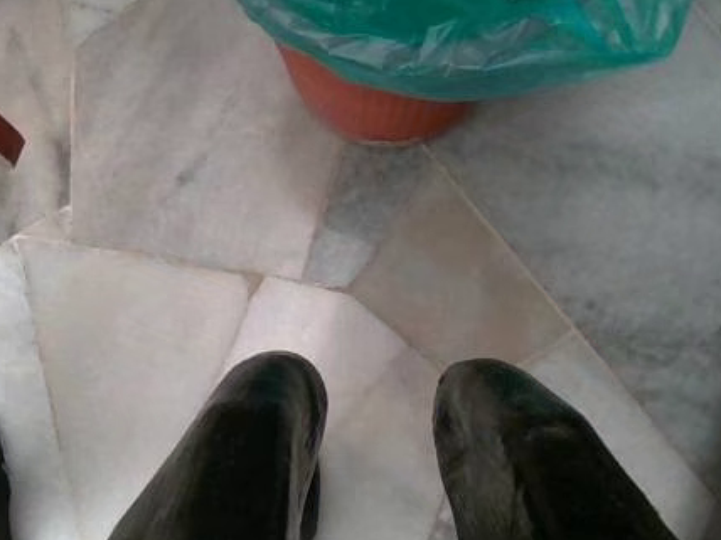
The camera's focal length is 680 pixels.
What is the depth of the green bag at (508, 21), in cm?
37.0
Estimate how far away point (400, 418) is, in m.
0.64
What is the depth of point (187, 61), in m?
0.65
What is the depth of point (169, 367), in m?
0.64
